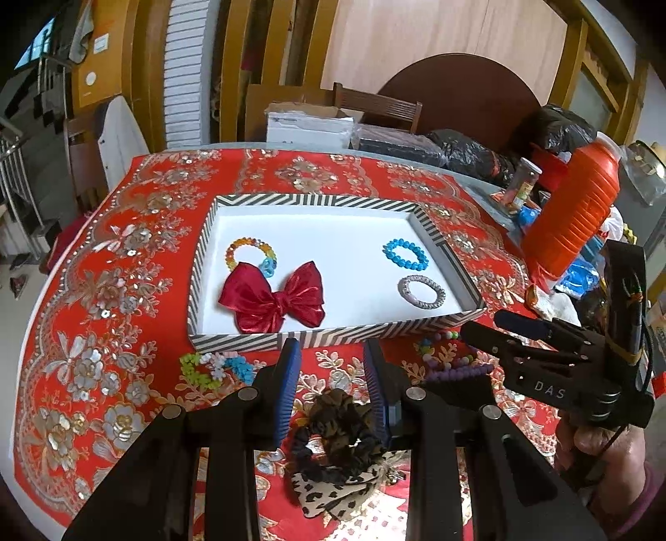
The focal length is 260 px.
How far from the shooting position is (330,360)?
23.9 cm

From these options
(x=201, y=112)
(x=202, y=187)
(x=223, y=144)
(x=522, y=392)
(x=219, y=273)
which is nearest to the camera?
(x=522, y=392)

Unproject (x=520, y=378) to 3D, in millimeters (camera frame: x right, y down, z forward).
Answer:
(111, 59, 114)

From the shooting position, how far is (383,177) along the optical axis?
21.77 inches

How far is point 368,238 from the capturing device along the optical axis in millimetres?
374

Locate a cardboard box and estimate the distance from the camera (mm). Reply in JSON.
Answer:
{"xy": [308, 123], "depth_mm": 640}

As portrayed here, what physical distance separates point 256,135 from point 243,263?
951mm

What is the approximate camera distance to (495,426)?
0.056 meters

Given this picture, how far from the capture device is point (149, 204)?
1.163 ft

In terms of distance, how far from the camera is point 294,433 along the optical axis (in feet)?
0.579

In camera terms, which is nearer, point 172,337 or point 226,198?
point 172,337

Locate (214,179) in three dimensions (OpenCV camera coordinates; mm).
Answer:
(-231, -196, 434)

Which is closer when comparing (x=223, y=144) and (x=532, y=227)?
(x=532, y=227)

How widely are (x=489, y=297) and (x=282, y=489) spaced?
1.216 feet

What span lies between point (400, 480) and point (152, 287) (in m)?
0.326

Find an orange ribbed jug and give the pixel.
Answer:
[575,208]

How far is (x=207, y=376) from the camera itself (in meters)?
0.195

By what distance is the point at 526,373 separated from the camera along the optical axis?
11.0 cm

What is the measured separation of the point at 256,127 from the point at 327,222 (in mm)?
820
